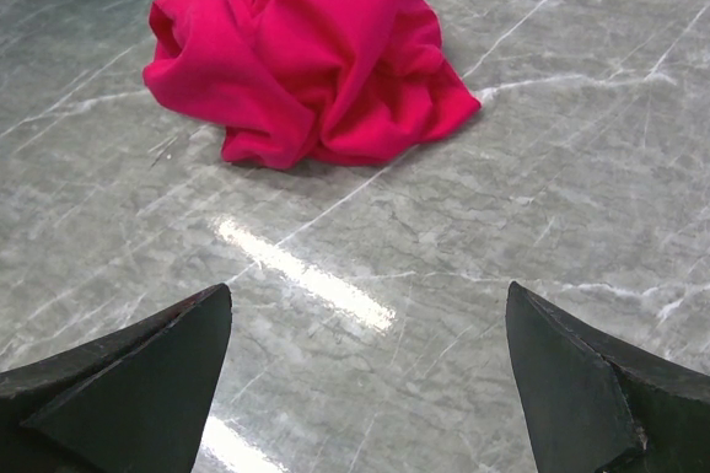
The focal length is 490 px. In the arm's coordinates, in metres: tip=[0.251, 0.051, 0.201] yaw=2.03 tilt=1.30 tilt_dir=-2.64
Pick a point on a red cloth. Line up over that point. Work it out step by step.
Red cloth: at (326, 68)
Going straight down, the gripper lands at: (418, 382)
Offset right in the picture ≈ -0.056 m
Offset up in the picture ≈ 0.209 m
Picture right, in the arm's axes = (cos(yaw), sin(yaw)) = (cos(2.03), sin(2.03)) = (-0.443, 0.896)
Picture up, in the arm's axes = (-sin(yaw), cos(yaw)) = (-0.896, -0.443)
Move = offset right · picture right + offset up · picture up = -0.056 · (-0.443, 0.896) + 0.209 · (-0.896, -0.443) = (-0.162, -0.143) m
Target = tip + move = (0.251, 0.051) + (-0.162, -0.143) = (0.089, -0.092) m
Distance to move = √((-0.162)² + (-0.143)²) = 0.216 m
Lined up before moving (within 0.02 m)? 0.216 ≥ 0.02, so no
